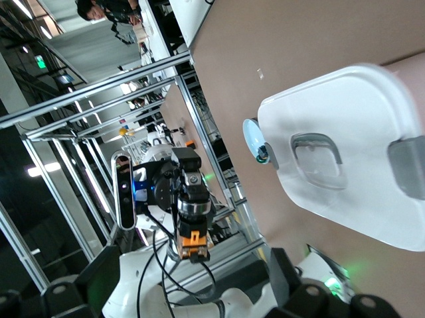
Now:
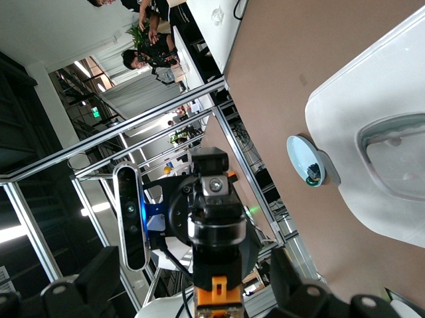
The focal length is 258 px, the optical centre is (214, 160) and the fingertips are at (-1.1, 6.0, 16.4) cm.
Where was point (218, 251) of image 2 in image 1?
[194, 217]
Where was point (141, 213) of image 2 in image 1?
[132, 189]
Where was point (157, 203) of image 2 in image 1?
[141, 181]
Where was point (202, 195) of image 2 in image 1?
[184, 184]
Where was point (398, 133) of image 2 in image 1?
[313, 143]
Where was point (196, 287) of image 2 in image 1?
[182, 236]
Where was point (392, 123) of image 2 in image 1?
[310, 136]
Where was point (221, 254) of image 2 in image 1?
[196, 219]
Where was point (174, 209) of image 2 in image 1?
[158, 187]
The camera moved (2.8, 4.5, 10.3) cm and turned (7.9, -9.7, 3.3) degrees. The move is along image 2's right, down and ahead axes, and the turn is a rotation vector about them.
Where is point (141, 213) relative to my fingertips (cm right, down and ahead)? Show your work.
Same point in image 1: (132, 189)
Lens distortion: small
With the camera's turn undone = (132, 189) rotated by (-7.9, 9.7, -3.3) degrees = (179, 227)
Parallax in x = 179 - 141 = 38 px
Pixels from centre = 179 - 214 = -35 px
Depth = (focal length * move right - pixels from centre * move ahead) / parallax = (258 * 2.8 - (-35) * 10.3) / 38 = (722.4 - (-360.5)) / 38 = 1082.9 / 38 = 28.5 cm
Right of the camera = (x - centre x) * depth / focal length = (141 - 214) * 28.5 / 258 = -8.1 cm
Down from the camera = (y - centre y) * depth / focal length = (213 - 160) * 28.5 / 258 = 5.9 cm
Offset = (right, down, depth) - fingertips = (-8.1, 5.9, 28.5) - (-1.1, 6.0, 16.4) = (-7.0, -0.1, 12.1) cm
If I closed now, would that point be between the fingertips? no
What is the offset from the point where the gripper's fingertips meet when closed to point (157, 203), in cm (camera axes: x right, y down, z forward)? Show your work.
Same point in image 1: (141, 181)
Lens distortion: small
With the camera's turn undone = (141, 181) rotated by (-7.9, 9.7, -3.3) degrees = (188, 219)
Parallax in x = 188 - 157 = 31 px
Pixels from centre = 188 - 214 = -26 px
Depth = (focal length * move right - pixels from centre * move ahead) / parallax = (258 * 2.8 - (-26) * 10.3) / 31 = (722.4 - (-267.8)) / 31 = 990.2 / 31 = 31.9 cm
Right of the camera = (x - centre x) * depth / focal length = (157 - 214) * 31.9 / 258 = -7.0 cm
Down from the camera = (y - centre y) * depth / focal length = (203 - 160) * 31.9 / 258 = 5.3 cm
Offset = (right, down, depth) - fingertips = (-7.0, 5.3, 31.9) - (-1.1, 6.0, 16.4) = (-5.9, -0.7, 15.5) cm
If I closed now, would that point be between the fingertips? no
